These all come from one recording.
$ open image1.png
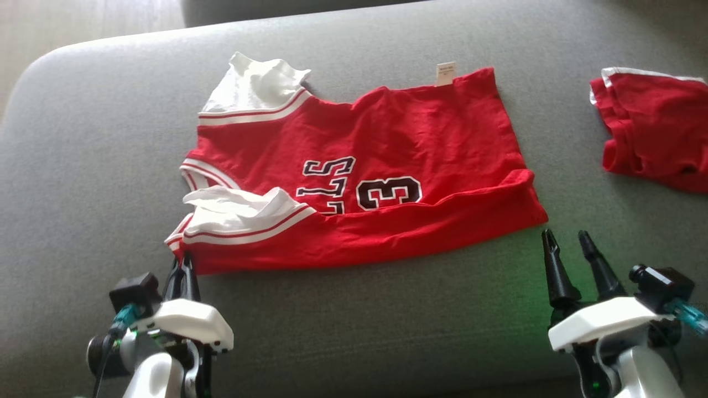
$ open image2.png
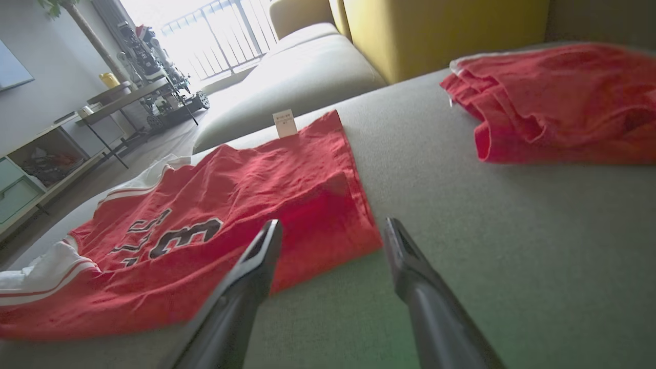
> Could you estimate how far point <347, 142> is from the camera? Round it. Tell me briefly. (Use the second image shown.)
11 inches or so.
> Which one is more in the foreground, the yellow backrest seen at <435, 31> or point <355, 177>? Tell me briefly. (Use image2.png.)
Point <355, 177> is the nearer one.
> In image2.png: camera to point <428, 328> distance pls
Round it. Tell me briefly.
I'd estimate 3 inches.
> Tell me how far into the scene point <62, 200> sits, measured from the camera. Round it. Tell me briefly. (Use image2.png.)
Depth: 80 inches.
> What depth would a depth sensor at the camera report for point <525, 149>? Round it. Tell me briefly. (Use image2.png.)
Estimated at 7 inches.
